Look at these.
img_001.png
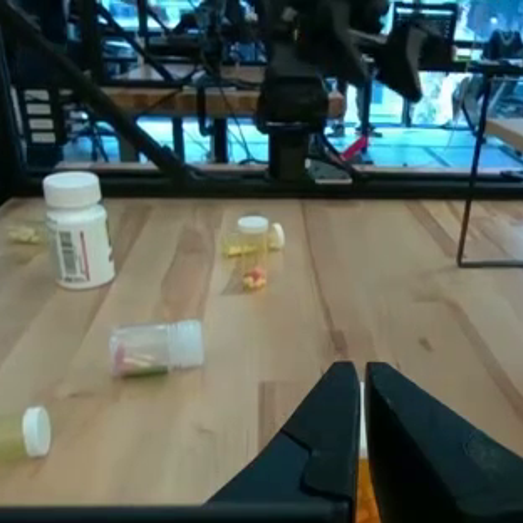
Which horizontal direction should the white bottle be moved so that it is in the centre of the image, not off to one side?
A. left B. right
B
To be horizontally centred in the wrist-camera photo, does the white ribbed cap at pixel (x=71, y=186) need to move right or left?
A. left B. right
B
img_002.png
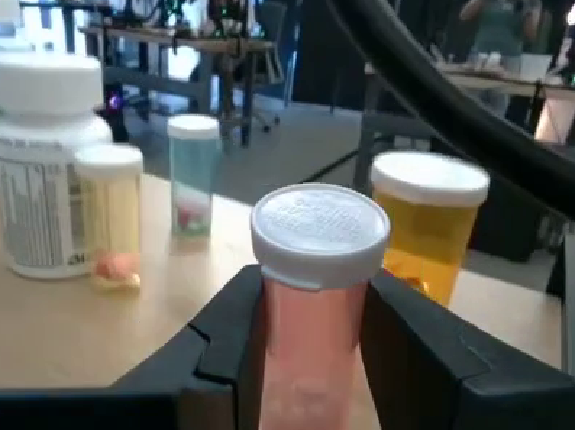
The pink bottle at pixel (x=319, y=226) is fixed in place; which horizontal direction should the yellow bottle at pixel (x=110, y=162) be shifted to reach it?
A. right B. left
A
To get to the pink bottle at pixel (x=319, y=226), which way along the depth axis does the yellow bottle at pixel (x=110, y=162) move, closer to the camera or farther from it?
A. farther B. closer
B
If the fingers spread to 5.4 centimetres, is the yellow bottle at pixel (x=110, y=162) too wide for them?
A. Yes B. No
B
